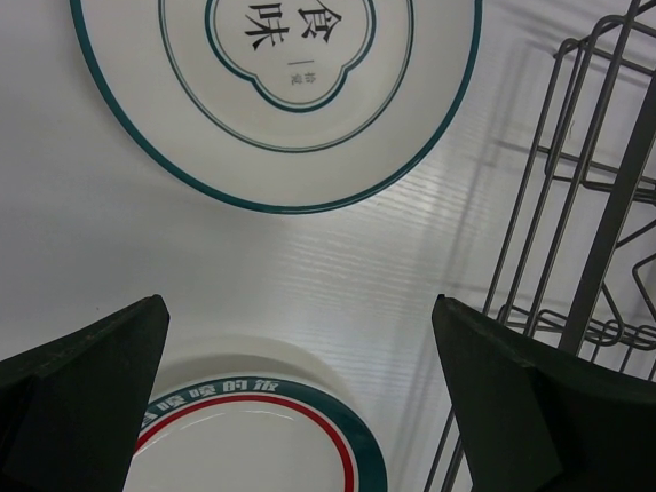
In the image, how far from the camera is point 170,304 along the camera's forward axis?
9.80 inches

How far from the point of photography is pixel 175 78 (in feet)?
0.725

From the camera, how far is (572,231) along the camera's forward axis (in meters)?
0.311

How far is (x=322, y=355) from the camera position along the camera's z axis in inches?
11.06

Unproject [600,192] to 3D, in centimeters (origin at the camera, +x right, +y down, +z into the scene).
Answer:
(18.7, -3.7, 31.0)

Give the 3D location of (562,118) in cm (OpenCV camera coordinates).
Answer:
(14.6, -8.0, 28.2)

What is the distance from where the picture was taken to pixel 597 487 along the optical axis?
6.6 cm

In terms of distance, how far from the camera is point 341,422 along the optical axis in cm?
27.9

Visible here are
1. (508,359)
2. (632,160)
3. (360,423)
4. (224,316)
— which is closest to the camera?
(508,359)

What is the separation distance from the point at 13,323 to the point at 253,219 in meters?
0.137

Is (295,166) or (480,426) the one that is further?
(295,166)

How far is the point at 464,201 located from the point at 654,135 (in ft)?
0.377

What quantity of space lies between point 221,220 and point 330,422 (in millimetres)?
143

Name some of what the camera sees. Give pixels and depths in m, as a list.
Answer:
- black-ringed plate [274,77]: 0.235 m

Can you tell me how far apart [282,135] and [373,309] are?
4.74 inches

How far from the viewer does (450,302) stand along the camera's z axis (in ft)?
0.437

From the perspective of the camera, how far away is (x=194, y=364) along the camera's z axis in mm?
259

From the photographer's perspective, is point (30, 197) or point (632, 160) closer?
point (632, 160)
